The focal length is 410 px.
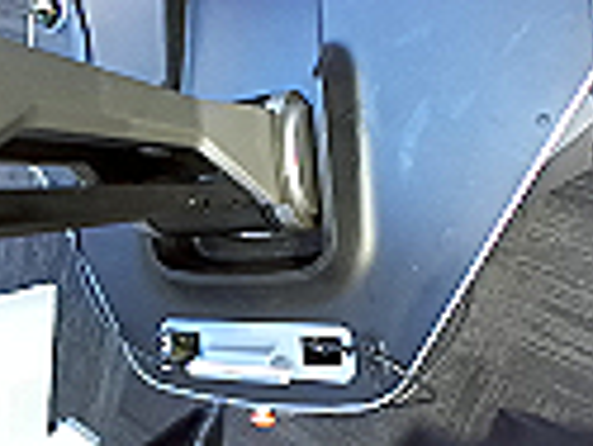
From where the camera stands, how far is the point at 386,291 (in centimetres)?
39.2

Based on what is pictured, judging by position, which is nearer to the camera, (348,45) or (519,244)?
(348,45)

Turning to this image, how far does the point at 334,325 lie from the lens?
0.407 meters

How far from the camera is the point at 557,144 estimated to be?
354mm

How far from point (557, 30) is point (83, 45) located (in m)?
0.532

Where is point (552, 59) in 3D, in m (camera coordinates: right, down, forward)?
(0.213, -0.136, 0.347)

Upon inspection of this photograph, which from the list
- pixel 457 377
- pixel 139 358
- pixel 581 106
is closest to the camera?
pixel 581 106

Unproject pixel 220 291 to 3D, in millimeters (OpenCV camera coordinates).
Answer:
(-83, 75, 449)

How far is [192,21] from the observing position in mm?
513

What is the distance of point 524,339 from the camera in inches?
24.30

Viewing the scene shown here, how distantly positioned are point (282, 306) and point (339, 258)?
0.080m

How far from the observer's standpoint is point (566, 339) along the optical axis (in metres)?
0.597

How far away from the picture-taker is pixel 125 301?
0.495m

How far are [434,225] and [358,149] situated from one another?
0.100 metres

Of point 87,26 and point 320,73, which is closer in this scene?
point 320,73

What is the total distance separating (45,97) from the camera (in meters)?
0.171

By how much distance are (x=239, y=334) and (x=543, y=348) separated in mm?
459

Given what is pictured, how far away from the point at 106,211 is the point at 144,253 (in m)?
0.285

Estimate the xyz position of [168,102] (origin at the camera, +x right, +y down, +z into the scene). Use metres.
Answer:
(-0.076, -0.072, 0.244)

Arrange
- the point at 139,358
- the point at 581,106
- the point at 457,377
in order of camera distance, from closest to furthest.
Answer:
the point at 581,106, the point at 139,358, the point at 457,377

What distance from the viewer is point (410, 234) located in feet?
1.263

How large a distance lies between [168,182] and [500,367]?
582 mm
